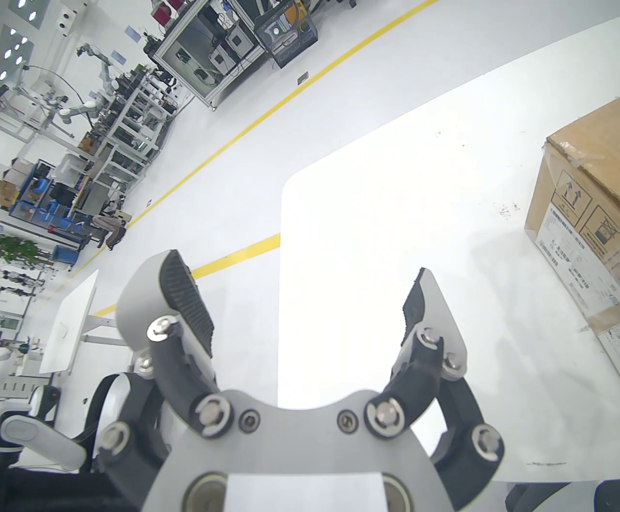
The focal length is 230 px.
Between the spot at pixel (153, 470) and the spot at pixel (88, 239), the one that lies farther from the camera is the spot at pixel (88, 239).
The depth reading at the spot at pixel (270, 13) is 1.96 metres.
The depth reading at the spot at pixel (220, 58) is 2.54 metres.
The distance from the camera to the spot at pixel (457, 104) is 0.41 metres.
